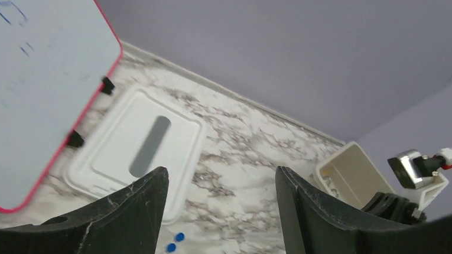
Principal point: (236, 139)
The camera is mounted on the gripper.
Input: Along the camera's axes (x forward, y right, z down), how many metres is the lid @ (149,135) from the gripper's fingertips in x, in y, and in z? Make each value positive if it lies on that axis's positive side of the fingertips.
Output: 0.395, -0.177, -0.029
